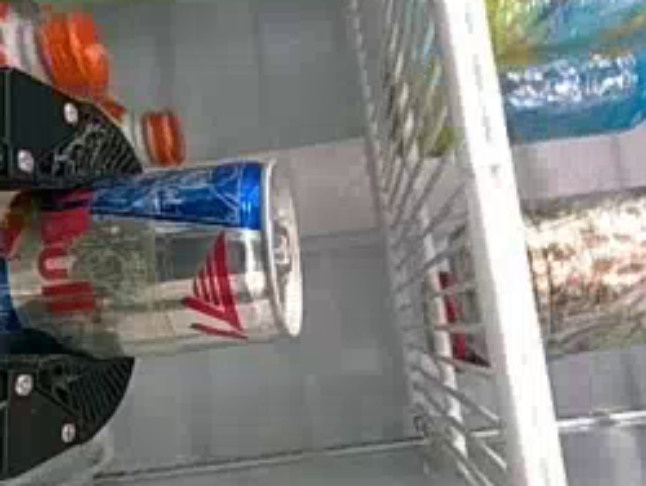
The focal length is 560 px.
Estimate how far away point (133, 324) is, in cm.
14.3
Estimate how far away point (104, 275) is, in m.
0.140
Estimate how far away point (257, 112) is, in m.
0.526
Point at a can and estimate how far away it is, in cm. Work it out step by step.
Location: (138, 264)
Endpoints: (63, 191), (82, 353)
Size in pixels = sqrt((82 - 63)**2 + (353 - 191)**2) = 163 px
True size ~ 4.3 cm
Distance = focal length * true size / size in pixels = 560 * 4.3 / 163 = 14.8 cm
